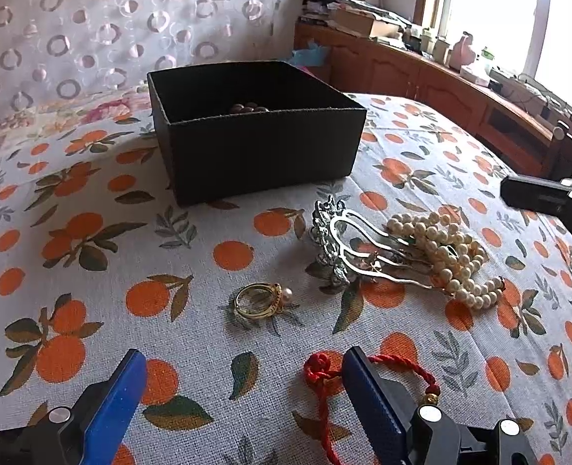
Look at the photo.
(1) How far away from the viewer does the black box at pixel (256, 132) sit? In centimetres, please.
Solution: Roughly 16.5 cm.
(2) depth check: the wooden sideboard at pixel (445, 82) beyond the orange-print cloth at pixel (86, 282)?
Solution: yes
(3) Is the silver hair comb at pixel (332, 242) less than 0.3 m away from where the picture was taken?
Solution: yes
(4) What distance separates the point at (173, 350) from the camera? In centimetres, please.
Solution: The point at (173, 350) sits about 11.6 cm away.
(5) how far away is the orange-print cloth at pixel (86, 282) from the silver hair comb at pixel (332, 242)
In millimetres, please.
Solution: Looks like 129 mm.
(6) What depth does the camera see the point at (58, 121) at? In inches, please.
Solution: I'd say 33.6 in.
